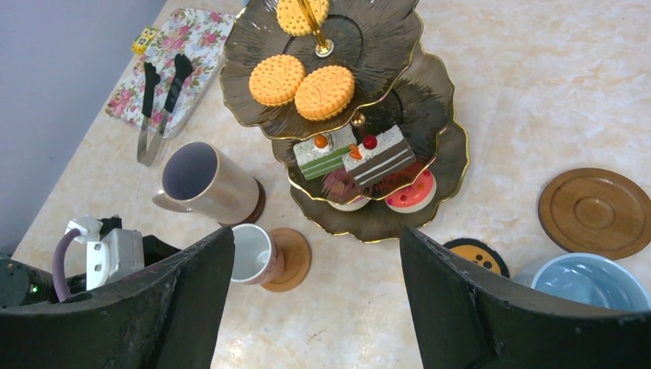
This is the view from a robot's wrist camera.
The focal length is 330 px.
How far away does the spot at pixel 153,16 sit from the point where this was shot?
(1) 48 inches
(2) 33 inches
(2) 33 inches
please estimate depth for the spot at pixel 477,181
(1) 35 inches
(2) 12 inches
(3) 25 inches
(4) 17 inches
(4) 17 inches
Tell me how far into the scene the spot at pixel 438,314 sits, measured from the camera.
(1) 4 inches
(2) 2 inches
(1) 4 inches
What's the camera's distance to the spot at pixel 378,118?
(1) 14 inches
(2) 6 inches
(1) 14 inches
